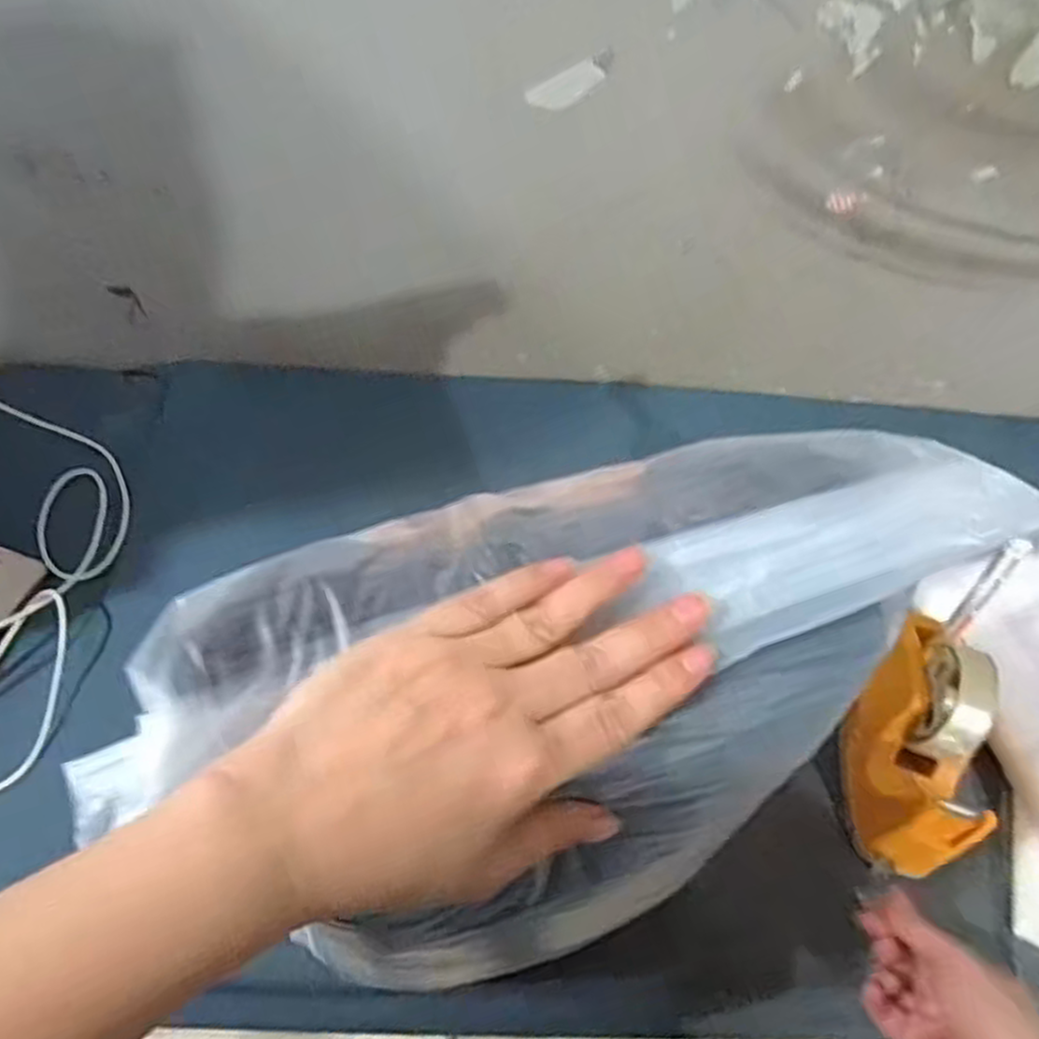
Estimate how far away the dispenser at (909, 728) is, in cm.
56.5
